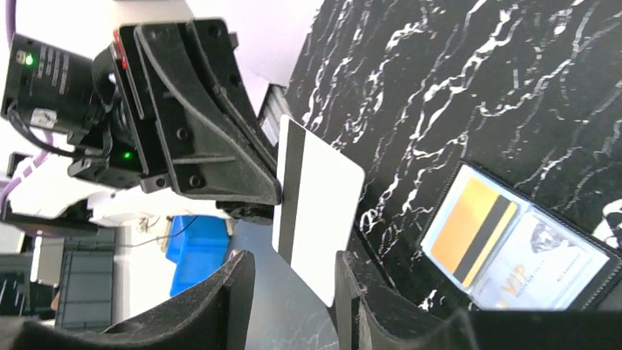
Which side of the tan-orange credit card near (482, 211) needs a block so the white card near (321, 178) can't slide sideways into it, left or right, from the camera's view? left
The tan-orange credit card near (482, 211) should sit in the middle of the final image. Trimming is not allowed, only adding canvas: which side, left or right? right
